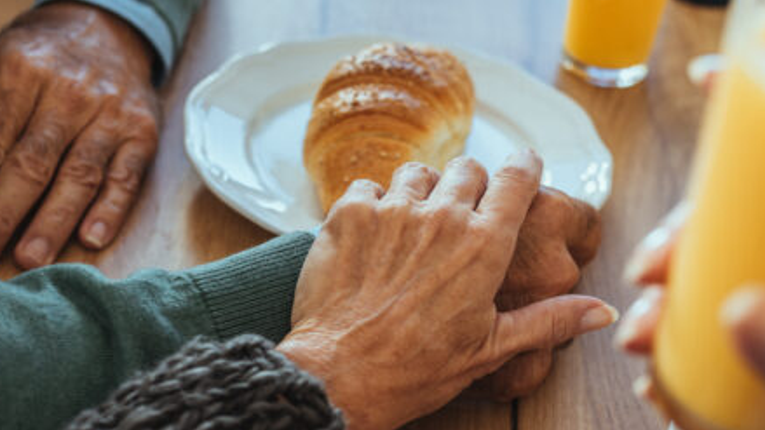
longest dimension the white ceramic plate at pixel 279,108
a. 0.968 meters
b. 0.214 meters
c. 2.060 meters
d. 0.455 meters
b. 0.214 meters

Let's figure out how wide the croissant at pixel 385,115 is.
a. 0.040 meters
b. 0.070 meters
b. 0.070 meters

